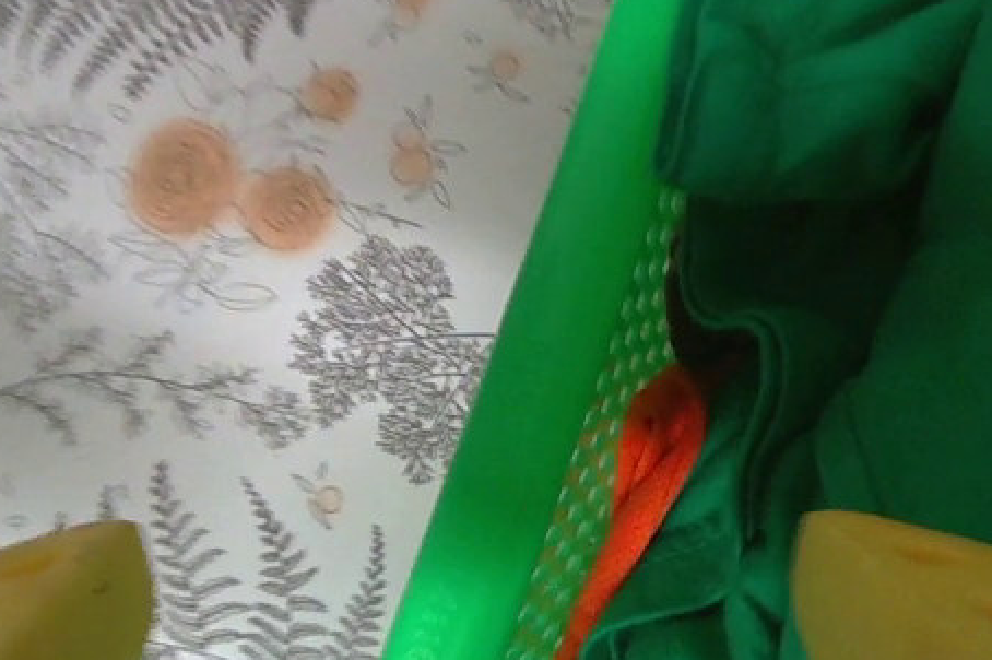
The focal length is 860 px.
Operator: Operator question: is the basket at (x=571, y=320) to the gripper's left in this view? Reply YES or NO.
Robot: NO.
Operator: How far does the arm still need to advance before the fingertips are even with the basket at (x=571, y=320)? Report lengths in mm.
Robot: 58 millimetres.
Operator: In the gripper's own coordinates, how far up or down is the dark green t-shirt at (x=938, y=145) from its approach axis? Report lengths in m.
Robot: Up 0.022 metres.
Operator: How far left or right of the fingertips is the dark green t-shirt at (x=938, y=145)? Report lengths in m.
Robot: Right 0.083 metres.
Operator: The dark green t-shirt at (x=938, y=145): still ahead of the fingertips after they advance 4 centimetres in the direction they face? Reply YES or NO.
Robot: YES.
